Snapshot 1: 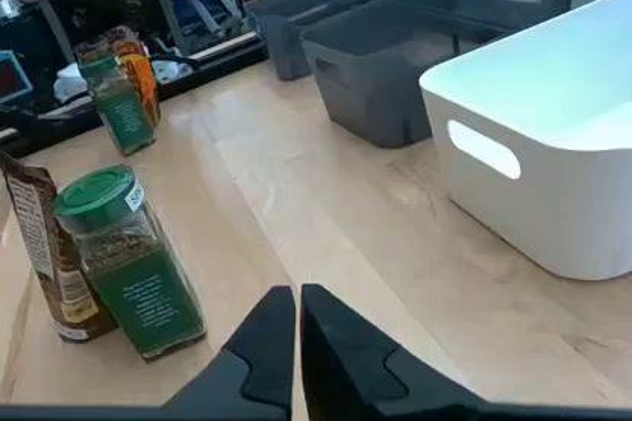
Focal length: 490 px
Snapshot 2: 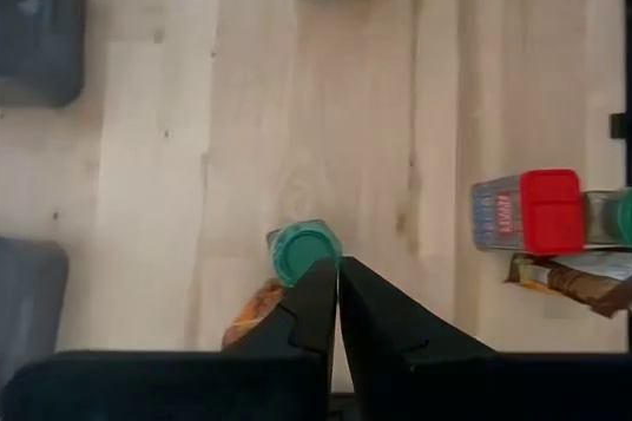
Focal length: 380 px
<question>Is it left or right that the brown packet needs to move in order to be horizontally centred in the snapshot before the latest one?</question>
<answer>Right.</answer>
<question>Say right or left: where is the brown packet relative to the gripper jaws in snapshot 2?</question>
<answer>Right.</answer>
